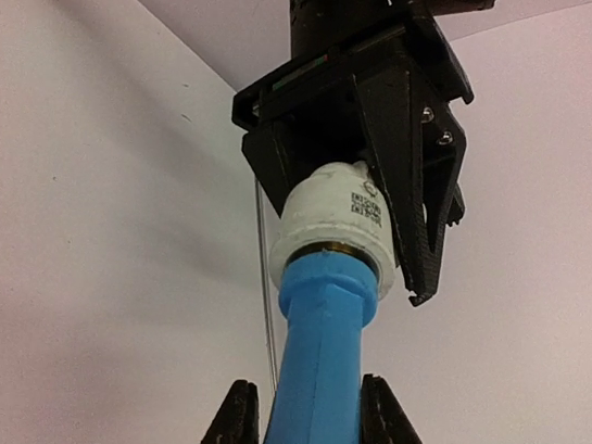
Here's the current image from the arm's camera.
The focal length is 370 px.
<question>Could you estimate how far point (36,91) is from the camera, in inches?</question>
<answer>11.7 inches</answer>
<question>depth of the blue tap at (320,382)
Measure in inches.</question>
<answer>2.8 inches</answer>
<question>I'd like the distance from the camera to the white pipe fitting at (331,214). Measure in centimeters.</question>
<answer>10.2 centimeters</answer>
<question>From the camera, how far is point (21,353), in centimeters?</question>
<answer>23.1 centimeters</answer>
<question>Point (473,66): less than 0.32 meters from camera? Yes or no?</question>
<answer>no</answer>
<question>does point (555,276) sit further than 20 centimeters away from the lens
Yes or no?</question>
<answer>yes</answer>
